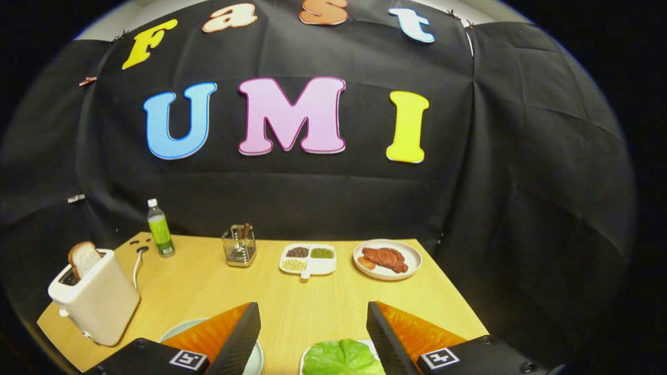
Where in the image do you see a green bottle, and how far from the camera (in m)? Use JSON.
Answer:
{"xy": [160, 227], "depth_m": 0.545}

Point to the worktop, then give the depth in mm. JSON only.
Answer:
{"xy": [285, 295], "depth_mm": 453}

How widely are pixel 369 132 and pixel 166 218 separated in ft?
2.994

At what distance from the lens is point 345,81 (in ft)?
2.385

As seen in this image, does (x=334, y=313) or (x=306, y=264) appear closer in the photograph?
(x=334, y=313)

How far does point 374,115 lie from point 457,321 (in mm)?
764

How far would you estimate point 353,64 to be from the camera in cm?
71.8

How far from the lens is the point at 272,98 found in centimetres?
70.0

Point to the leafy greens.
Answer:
(343,367)

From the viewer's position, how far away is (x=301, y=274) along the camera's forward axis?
1.706ft

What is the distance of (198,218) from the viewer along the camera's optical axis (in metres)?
0.763

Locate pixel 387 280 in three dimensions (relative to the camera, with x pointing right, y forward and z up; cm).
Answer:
(14.5, 51.4, -27.0)

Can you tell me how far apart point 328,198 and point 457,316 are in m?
0.605

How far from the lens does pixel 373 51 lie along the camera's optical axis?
0.717m

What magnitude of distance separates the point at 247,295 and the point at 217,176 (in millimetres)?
505

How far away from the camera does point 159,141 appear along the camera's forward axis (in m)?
0.672

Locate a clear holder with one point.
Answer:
(239,244)

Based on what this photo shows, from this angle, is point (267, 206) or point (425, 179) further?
point (425, 179)

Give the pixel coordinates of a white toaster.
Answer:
(94, 297)

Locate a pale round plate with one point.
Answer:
(251, 362)

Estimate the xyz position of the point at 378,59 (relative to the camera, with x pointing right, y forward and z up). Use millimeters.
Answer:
(183, 726, 584)

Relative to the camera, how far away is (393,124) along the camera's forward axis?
2.575 feet

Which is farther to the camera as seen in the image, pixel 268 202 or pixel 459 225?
pixel 459 225
